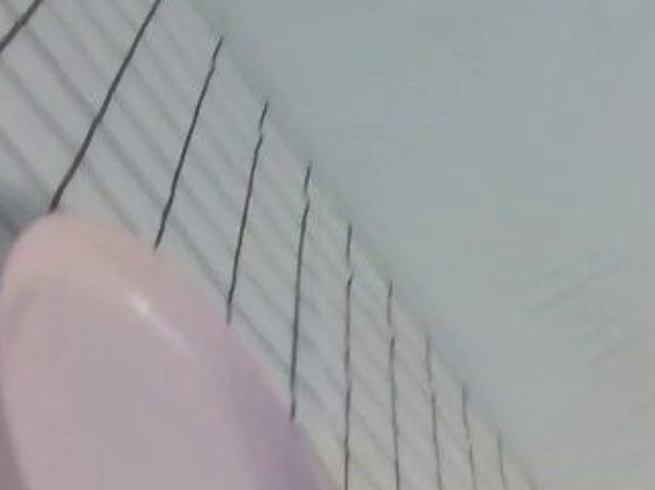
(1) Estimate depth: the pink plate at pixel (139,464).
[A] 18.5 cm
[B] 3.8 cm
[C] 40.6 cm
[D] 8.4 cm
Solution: C
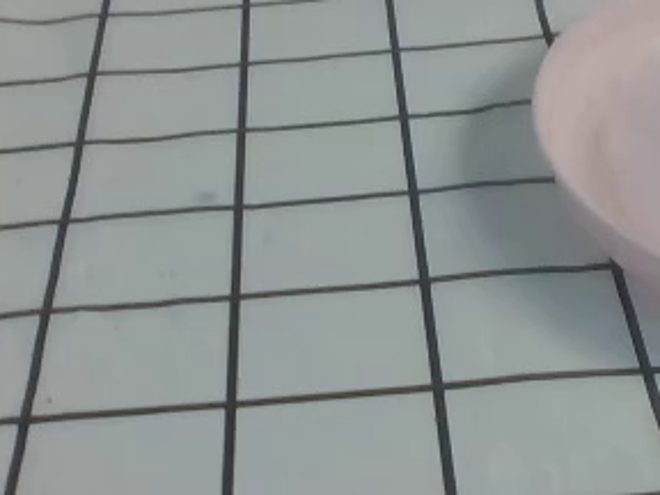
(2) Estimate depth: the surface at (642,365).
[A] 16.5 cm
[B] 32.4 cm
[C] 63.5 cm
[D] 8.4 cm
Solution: B
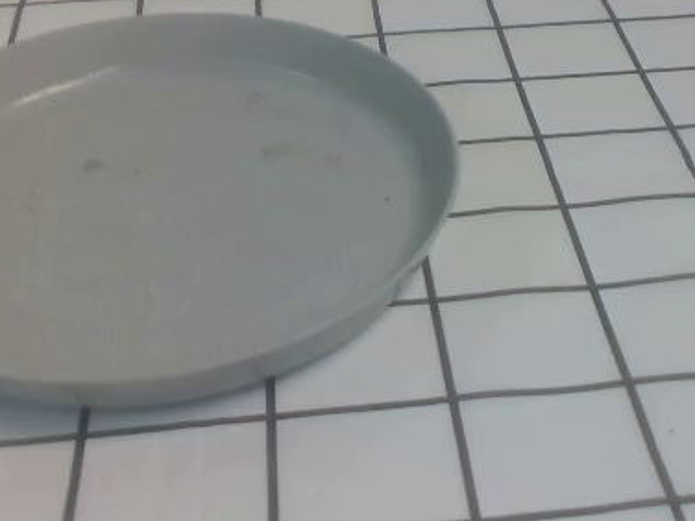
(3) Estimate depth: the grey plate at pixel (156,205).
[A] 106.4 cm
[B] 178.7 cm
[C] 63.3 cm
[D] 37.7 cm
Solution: D
